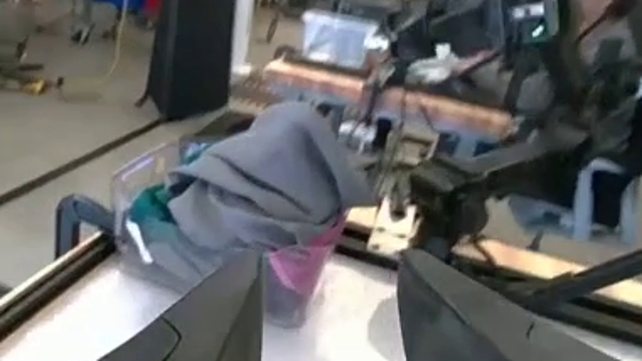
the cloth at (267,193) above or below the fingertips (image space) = above
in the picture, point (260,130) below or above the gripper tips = above
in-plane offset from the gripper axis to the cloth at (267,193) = left 31 mm, down 138 mm
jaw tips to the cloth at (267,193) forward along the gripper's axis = 405 mm
